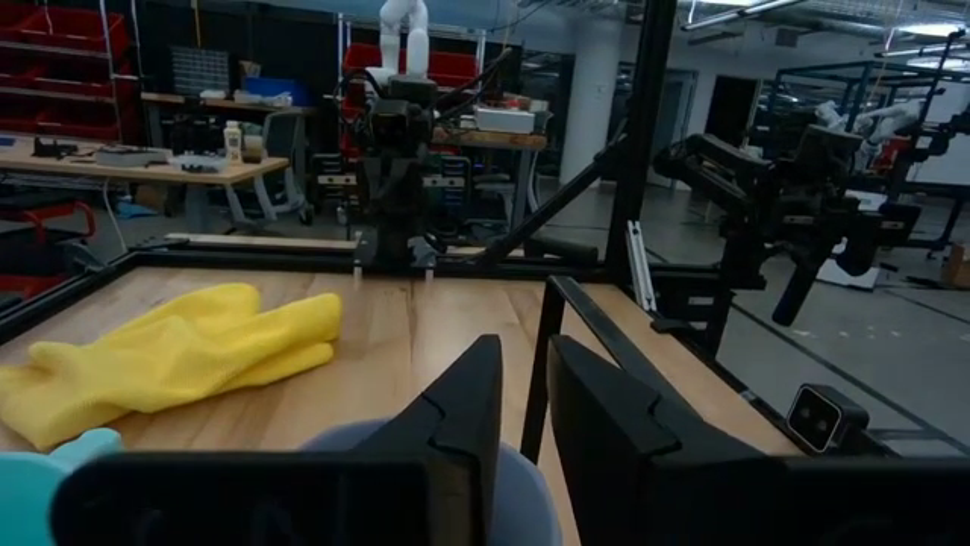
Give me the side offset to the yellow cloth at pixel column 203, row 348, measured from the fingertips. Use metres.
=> 0.249 metres to the left
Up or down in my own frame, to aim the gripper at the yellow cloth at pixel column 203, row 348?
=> down
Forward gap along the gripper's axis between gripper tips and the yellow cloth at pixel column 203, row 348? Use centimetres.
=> 26.5 centimetres
